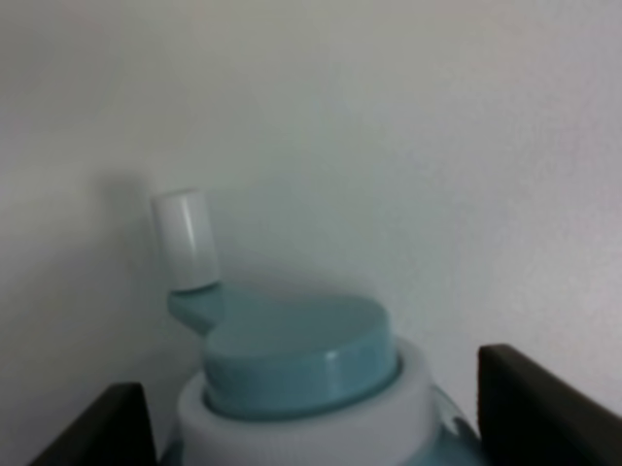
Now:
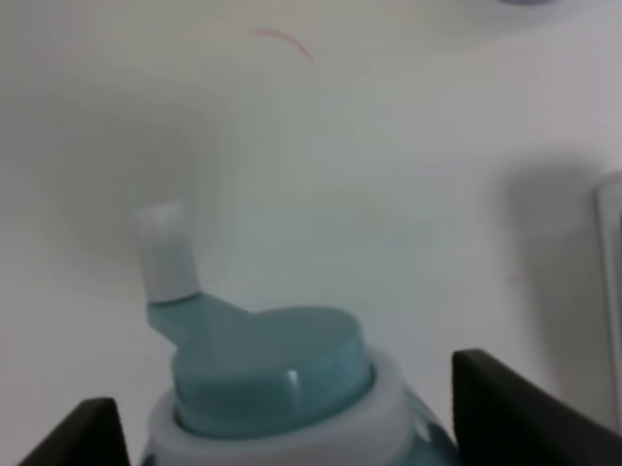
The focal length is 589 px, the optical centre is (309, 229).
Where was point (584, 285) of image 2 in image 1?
out of view
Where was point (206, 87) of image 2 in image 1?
out of view
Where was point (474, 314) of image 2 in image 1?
out of view
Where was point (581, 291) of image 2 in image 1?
out of view
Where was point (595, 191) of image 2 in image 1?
out of view
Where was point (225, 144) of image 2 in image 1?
out of view
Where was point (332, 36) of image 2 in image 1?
out of view
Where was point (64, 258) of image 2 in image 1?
out of view
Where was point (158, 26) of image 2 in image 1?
out of view
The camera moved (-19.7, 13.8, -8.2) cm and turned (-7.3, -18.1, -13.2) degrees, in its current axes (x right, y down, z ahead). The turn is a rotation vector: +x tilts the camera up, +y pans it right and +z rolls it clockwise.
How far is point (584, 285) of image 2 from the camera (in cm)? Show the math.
In image 1: out of view, so can't triangulate
Estimated depth ≈ 23.6 cm
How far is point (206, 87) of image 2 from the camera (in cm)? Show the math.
In image 1: out of view, so can't triangulate
Estimated depth ≈ 26.5 cm
